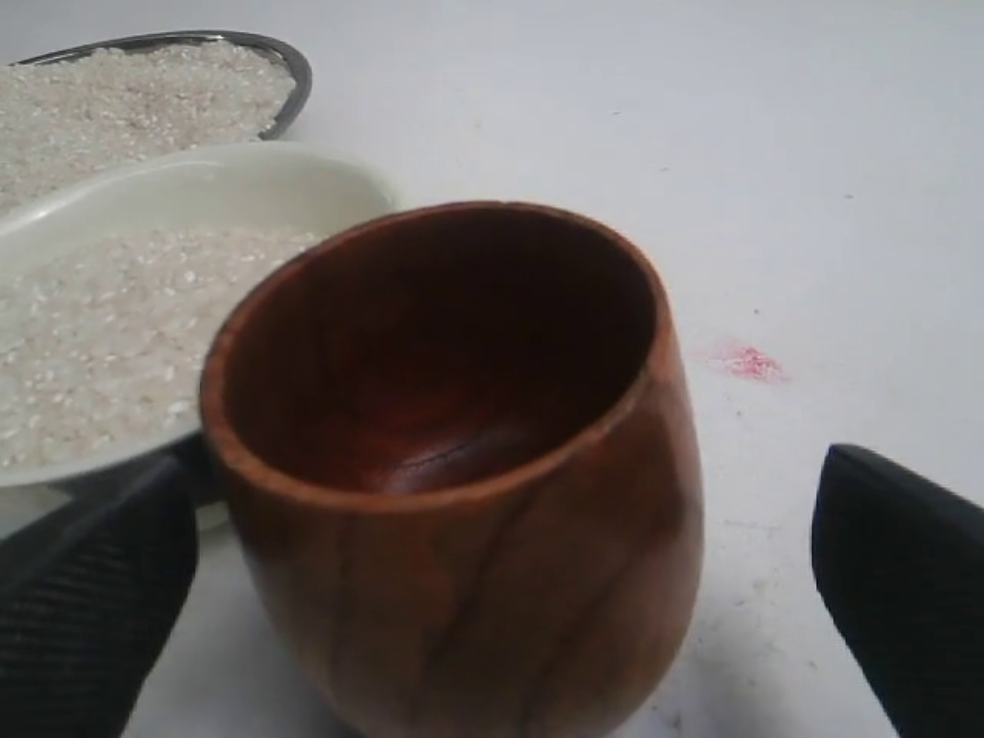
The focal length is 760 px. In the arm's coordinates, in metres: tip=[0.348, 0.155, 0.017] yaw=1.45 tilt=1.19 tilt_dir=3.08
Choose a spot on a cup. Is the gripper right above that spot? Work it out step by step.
Cup: pixel (463, 508)
Spot straight below the gripper: (523, 670)
Offset right in the image: about -0.001 m
Offset up in the image: about -0.016 m (measured parallel to the ground, though from here the point appears above the landing spot)
Image right, in the arm's axes = (cos(yaw), sin(yaw)) = (cos(1.45), sin(1.45)) = (0.121, 0.993)
Image up, in the arm's axes = (-sin(yaw), cos(yaw)) = (-0.993, 0.121)
Move = offset right * image right + offset up * image up = -0.001 * (0.121, 0.993) + (-0.016) * (-0.993, 0.121) = (0.016, -0.003) m
Target = tip + move = (0.348, 0.155) + (0.016, -0.003) = (0.364, 0.152) m
Length of the move = sqrt(0.016^2 + (-0.003)^2) = 0.016 m
Lined up (within 0.02 m)? 0.016 < 0.02, so yes
